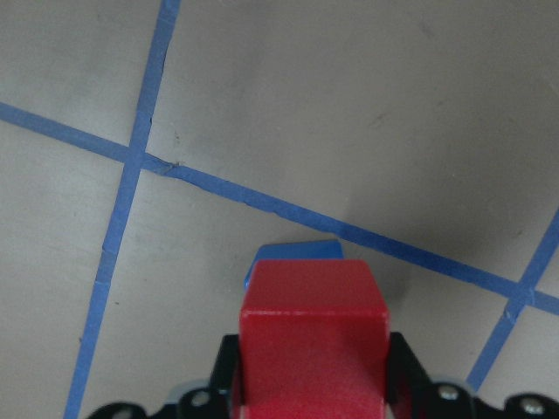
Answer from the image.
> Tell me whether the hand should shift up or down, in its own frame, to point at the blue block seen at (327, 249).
To aim directly at the blue block seen at (327, 249), the end effector must shift, in its own frame, up.
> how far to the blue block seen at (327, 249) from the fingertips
About 3.0 inches from the blue block seen at (327, 249).
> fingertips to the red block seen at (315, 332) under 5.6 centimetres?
yes
